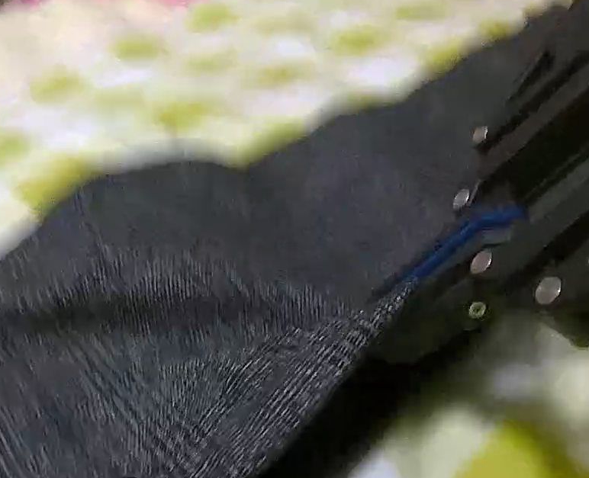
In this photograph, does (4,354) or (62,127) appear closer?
(4,354)

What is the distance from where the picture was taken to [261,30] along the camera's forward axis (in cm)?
60.7

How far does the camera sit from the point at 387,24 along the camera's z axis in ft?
1.858

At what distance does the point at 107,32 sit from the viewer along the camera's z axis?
67.6 centimetres

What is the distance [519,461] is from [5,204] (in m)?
0.331

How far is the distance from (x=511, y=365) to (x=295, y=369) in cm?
9.1

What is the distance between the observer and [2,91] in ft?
1.856

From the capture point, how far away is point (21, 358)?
0.576 feet

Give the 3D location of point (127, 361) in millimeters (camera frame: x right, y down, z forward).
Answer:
(-56, 41, 181)

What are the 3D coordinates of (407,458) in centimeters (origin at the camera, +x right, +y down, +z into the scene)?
(3.9, 6.8, 17.1)

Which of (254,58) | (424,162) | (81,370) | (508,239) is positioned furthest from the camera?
(254,58)

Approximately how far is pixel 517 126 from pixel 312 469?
122mm

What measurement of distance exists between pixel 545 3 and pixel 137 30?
49.5cm

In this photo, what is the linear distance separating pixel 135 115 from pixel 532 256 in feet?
1.235

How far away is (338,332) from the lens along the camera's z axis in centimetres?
16.8

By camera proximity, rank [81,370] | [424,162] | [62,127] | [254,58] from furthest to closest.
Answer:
[254,58]
[62,127]
[424,162]
[81,370]

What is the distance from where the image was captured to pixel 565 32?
0.519 feet

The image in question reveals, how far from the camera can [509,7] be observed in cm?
58.5

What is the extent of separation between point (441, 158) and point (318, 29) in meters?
0.325

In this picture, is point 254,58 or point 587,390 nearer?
point 587,390

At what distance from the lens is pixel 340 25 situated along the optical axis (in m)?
0.582

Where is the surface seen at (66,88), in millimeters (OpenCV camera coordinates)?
(-225, -164, 544)

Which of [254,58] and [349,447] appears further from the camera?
[254,58]
